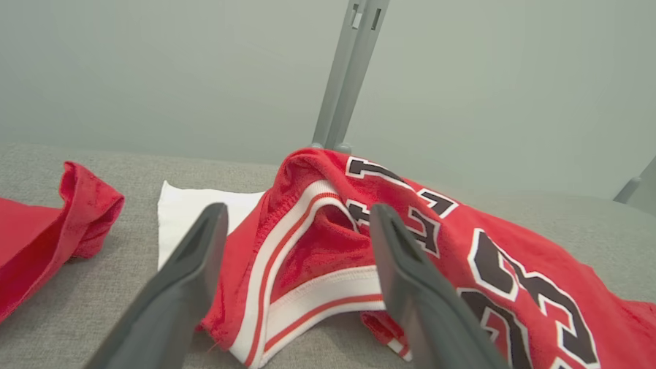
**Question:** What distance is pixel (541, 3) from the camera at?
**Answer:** The depth is 62.2cm.

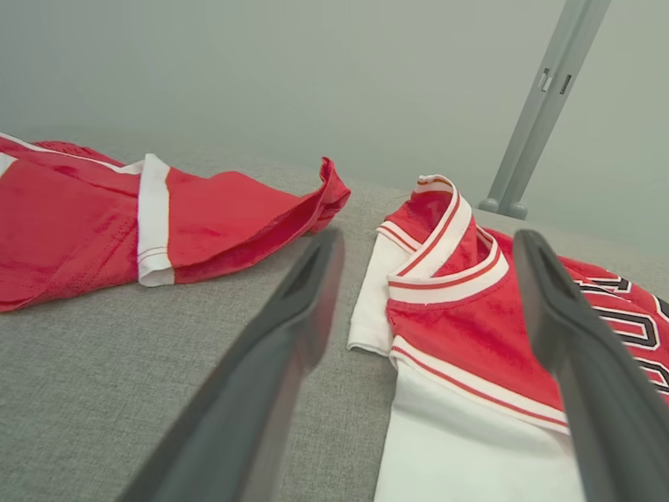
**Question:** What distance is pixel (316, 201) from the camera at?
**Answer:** The depth is 29.7cm.

